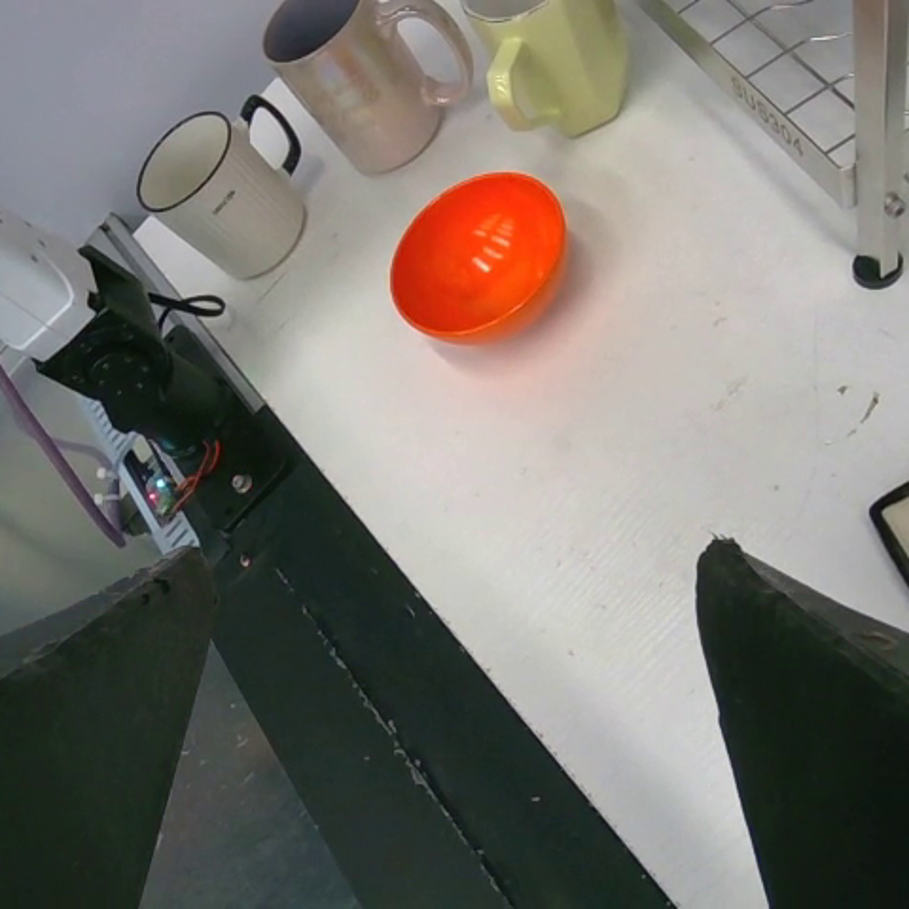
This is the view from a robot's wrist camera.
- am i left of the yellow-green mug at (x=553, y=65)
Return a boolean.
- True
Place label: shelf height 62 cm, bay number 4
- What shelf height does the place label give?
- 62 cm
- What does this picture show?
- A gripper's dark jaws are seen over a white surface holding an orange bowl, three mugs and part of a metal rack, with a dark mechanical part at the left.
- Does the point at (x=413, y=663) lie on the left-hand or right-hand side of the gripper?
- Left
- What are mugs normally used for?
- They are used for drinking hot or cold beverages.
